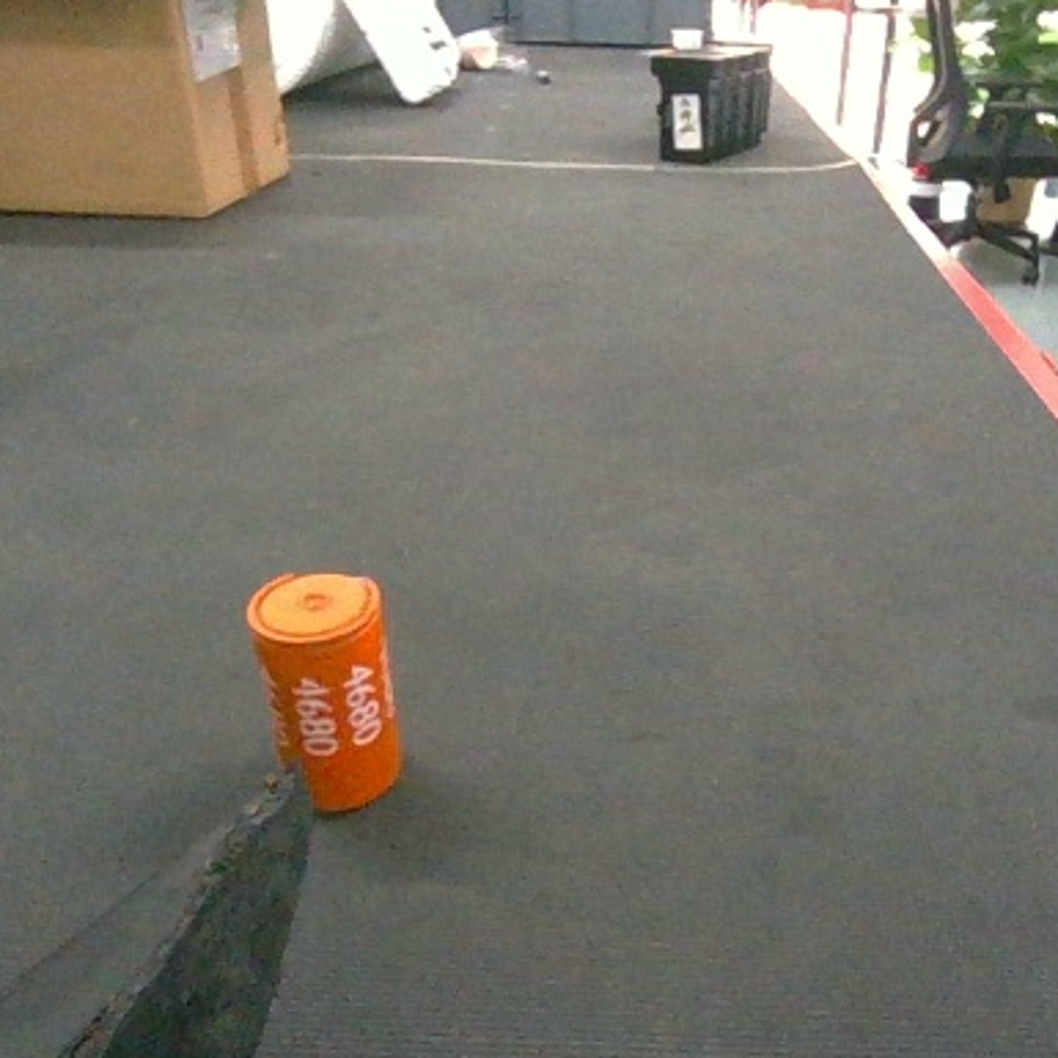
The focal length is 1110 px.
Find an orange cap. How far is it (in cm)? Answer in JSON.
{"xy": [331, 691], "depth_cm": 37.6}
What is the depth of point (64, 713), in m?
0.455
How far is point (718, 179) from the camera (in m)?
1.406
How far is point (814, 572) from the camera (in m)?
0.568
